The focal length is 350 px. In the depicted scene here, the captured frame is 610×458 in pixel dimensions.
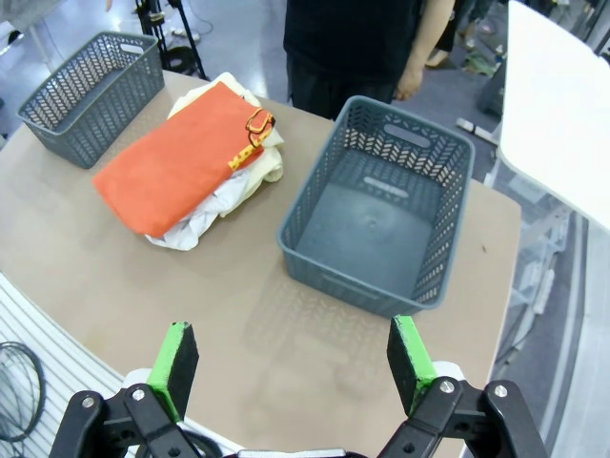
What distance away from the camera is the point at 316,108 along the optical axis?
100.4cm

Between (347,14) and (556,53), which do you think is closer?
(347,14)

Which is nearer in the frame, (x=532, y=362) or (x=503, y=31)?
(x=532, y=362)

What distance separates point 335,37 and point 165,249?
0.608 metres

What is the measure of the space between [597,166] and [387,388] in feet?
2.770

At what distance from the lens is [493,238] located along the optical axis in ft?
1.903

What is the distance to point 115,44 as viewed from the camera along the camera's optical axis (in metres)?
0.659

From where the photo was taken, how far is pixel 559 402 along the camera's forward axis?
121.3 centimetres

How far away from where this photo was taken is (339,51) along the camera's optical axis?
2.492ft

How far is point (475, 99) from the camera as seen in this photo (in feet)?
6.702

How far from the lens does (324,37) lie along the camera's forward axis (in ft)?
2.422

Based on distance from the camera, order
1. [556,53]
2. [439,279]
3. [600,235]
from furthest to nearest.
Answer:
[600,235]
[556,53]
[439,279]

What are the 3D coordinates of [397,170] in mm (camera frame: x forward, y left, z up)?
(626, -174, 126)

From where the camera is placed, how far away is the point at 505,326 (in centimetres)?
140.7

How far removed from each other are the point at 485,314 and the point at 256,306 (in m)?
0.377

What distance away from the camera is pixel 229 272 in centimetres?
53.4

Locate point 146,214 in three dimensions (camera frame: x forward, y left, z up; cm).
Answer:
(47.1, 23.2, 3.4)

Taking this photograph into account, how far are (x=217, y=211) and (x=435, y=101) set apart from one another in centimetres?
192.9

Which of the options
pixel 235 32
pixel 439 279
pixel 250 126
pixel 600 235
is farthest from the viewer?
pixel 235 32

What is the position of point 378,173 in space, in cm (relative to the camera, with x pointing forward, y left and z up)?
(62.0, -13.6, 11.8)

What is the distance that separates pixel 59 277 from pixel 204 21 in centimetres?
253.2

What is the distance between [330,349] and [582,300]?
5.725 feet

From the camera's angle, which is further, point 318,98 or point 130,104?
point 318,98
